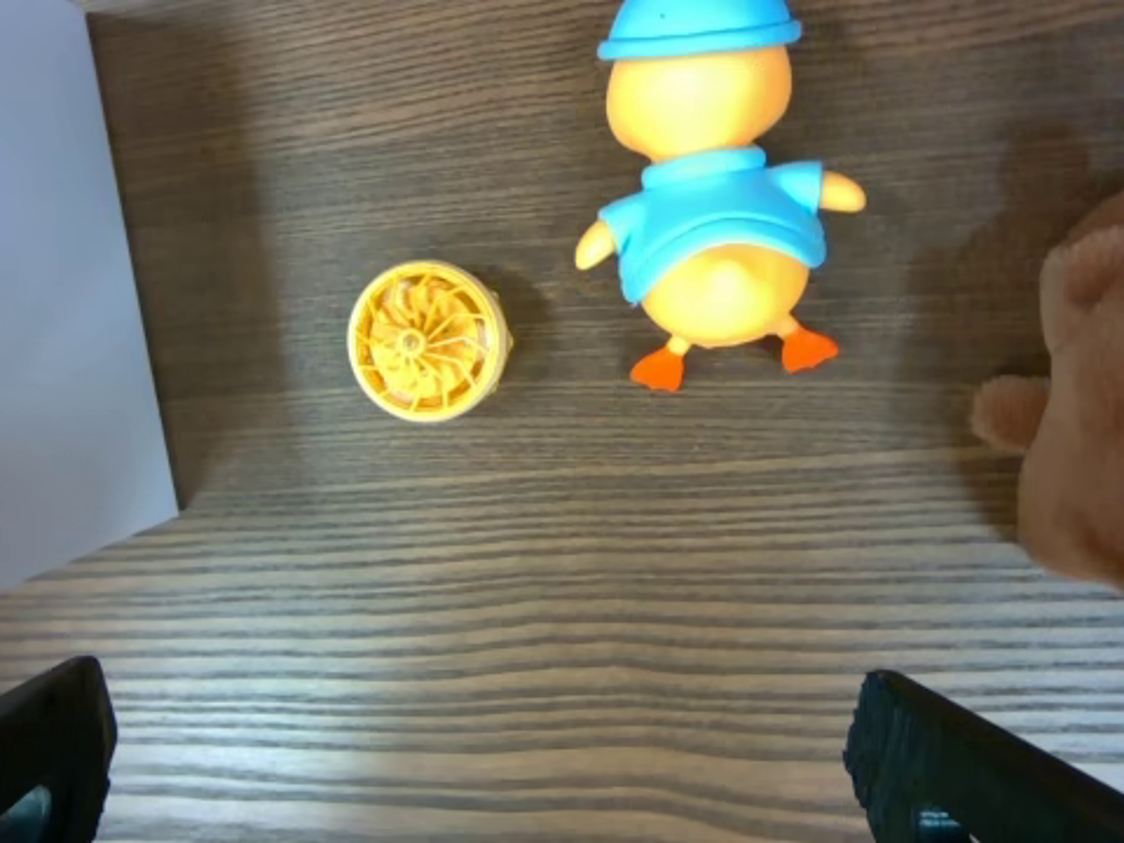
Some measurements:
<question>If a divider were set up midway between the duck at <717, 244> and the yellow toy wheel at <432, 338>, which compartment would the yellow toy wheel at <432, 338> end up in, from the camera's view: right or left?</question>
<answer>Left.</answer>
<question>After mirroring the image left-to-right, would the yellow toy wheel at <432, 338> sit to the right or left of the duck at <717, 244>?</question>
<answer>Right.</answer>
